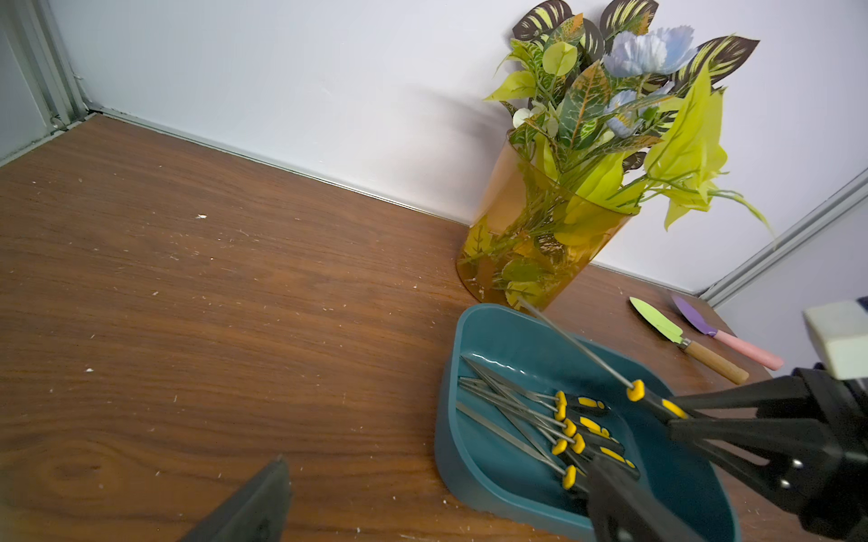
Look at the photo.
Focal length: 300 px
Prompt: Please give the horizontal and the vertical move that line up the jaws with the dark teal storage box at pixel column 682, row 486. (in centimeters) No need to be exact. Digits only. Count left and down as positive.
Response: [-22, 18]

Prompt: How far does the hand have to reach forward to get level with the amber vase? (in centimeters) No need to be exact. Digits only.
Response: 26

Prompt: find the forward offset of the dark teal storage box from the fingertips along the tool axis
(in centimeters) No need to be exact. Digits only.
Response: 11

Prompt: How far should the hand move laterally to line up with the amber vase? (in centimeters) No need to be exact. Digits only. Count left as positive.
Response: -12

